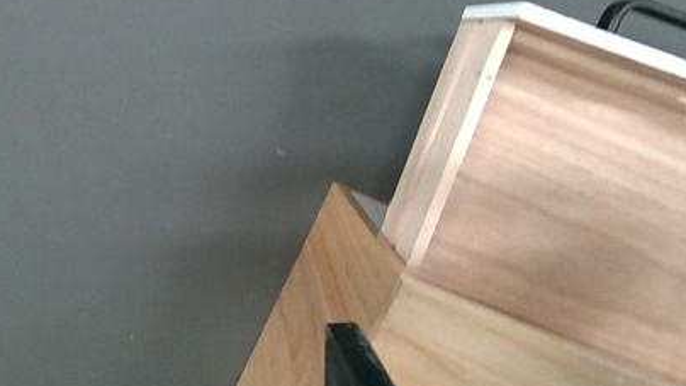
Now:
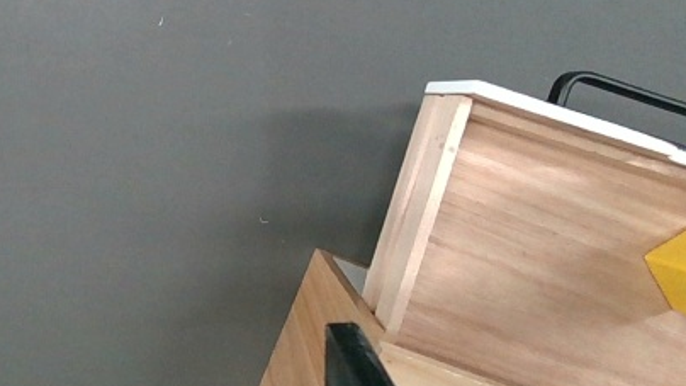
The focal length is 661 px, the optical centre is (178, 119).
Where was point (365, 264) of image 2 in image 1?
[386, 198]
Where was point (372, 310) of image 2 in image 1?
[392, 245]
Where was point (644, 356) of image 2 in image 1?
[672, 302]
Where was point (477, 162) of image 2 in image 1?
[514, 95]
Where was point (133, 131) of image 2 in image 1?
[148, 54]
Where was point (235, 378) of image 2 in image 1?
[244, 309]
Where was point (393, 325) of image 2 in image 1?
[414, 260]
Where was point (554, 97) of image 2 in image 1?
[603, 26]
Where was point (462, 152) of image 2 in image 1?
[499, 83]
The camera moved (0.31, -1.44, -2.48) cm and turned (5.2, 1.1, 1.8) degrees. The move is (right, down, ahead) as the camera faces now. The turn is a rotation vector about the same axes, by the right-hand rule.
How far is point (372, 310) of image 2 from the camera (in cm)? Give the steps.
Same point in image 1: (392, 245)
Lens distortion: small
Corrected for the turn = (392, 245) rotated by (-5.2, -1.1, -1.8) degrees = (387, 301)
Shift in x = 387 - 372 = 15 px
Pixels from centre = 387 - 178 = 209 px
Depth = (focal length * move right - pixels from centre * move ahead) / shift = (661 * 0.31 - 209 * (-2.48)) / 15 = (204.91 - (-518.32)) / 15 = 723.23 / 15 = 48.2 cm
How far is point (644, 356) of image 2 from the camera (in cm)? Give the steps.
Same point in image 1: (672, 302)
Lens distortion: small
Corrected for the turn = (672, 302) rotated by (-5.2, -1.1, -1.8) degrees = (673, 349)
Shift in x = 673 - 644 = 29 px
Pixels from centre = 673 - 178 = 495 px
Depth = (focal length * move right - pixels from centre * move ahead) / shift = (661 * 0.31 - 495 * (-2.48)) / 29 = (204.91 - (-1227.6)) / 29 = 1432.51 / 29 = 49.4 cm
